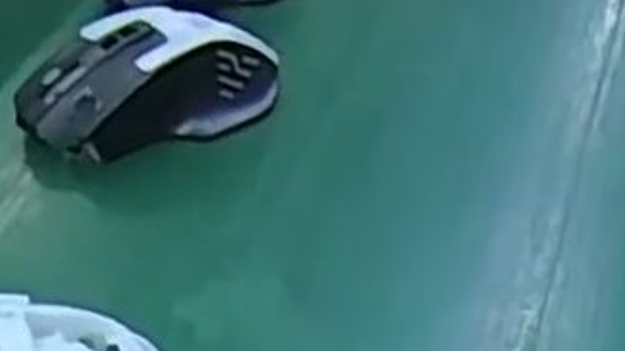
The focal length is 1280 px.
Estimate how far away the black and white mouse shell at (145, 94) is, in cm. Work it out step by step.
Edges: (15, 111), (277, 54)
True size ~ 11.1 cm
Size in pixels = sqrt((277 - 15)**2 + (111 - 54)**2) = 268 px
Distance from the camera = focal length * true size / size in pixels = 1280 * 11.1 / 268 = 53.0 cm
